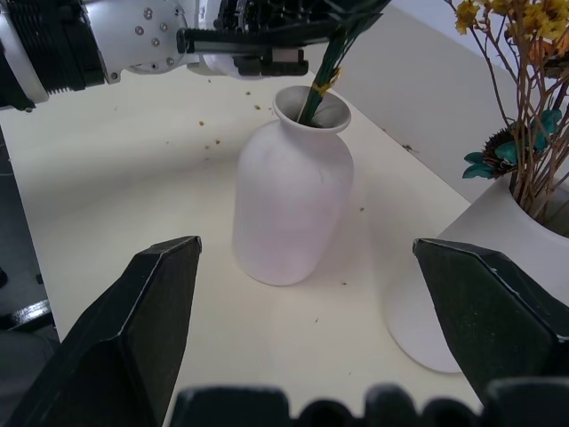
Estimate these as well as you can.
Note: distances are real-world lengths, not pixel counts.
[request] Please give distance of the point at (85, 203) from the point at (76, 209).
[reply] Close to 1 cm.
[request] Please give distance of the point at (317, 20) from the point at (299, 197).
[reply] Close to 10 cm.
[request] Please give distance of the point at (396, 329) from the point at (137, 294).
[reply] Close to 23 cm.
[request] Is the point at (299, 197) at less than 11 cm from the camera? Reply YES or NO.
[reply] NO.
